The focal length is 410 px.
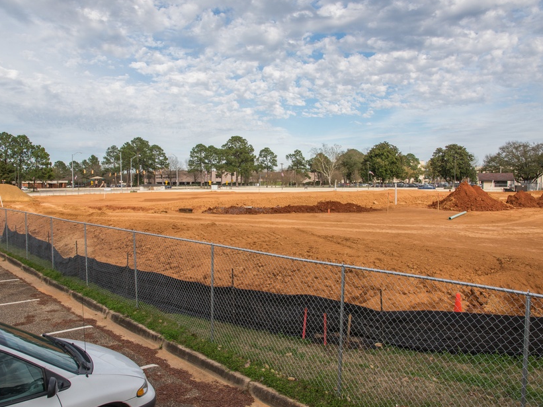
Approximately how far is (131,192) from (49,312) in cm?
6275

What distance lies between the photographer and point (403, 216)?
3414 cm

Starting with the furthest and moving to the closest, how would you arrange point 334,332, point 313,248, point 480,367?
1. point 313,248
2. point 334,332
3. point 480,367

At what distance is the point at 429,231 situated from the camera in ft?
77.6

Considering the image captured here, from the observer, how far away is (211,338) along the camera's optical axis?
21.7 ft

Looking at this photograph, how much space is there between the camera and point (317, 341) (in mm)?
6521

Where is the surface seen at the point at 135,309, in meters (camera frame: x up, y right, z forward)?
(-2.19, -2.80, 8.21)

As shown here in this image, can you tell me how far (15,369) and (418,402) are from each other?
13.7 ft

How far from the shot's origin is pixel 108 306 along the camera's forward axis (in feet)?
27.9

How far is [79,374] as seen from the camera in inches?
137

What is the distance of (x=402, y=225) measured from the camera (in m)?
26.6

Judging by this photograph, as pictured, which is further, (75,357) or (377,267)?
(377,267)

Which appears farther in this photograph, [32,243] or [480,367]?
[32,243]

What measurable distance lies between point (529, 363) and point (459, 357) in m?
1.05

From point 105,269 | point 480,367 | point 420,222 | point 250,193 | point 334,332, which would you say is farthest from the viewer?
point 250,193

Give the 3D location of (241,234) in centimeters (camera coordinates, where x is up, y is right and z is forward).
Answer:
(-159, -151, 2037)

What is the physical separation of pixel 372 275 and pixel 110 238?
1068 cm

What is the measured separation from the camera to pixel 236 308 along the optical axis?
738 cm

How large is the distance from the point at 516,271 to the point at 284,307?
10.3 metres

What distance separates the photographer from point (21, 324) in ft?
25.3

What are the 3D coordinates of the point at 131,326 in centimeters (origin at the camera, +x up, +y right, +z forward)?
(-231, -263, 750)

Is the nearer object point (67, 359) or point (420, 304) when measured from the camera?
point (67, 359)

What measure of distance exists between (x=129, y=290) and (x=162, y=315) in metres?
1.48
